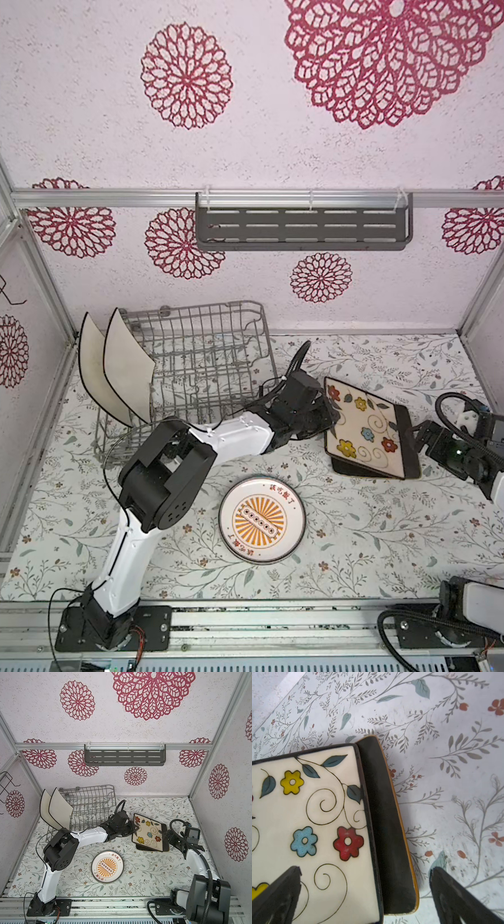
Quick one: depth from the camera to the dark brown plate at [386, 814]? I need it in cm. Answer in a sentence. Measured from the camera, the dark brown plate at [386, 814] is 17.0 centimetres away.
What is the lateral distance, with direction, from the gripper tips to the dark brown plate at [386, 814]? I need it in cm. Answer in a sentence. The lateral move that lines the hand up with the dark brown plate at [386, 814] is 2.6 centimetres to the right.
